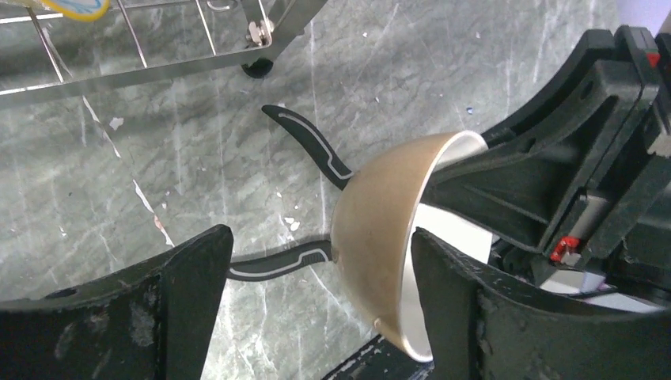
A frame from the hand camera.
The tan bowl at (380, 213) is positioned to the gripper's right.
